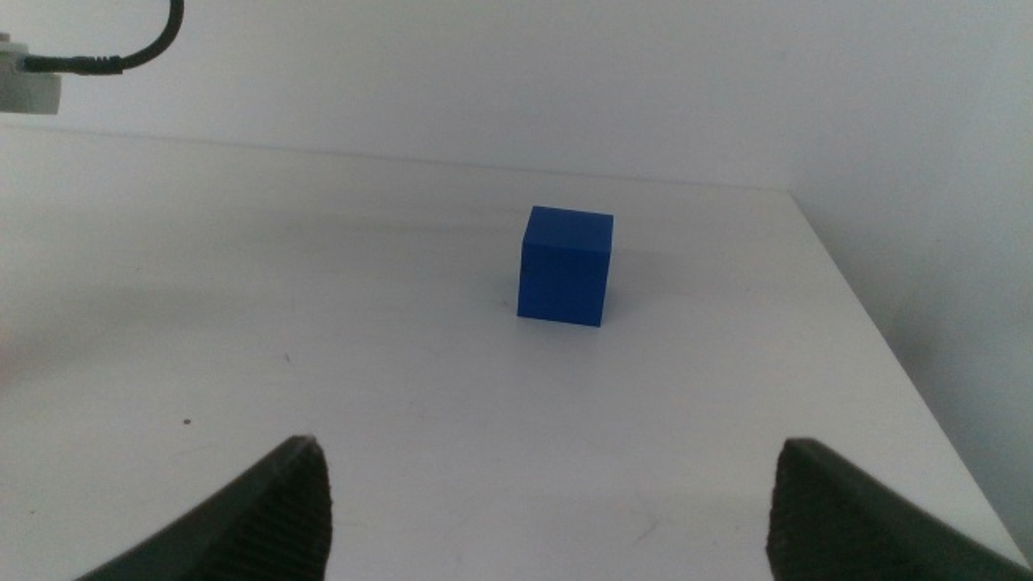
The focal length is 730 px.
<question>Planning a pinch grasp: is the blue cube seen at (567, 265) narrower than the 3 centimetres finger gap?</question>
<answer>No</answer>
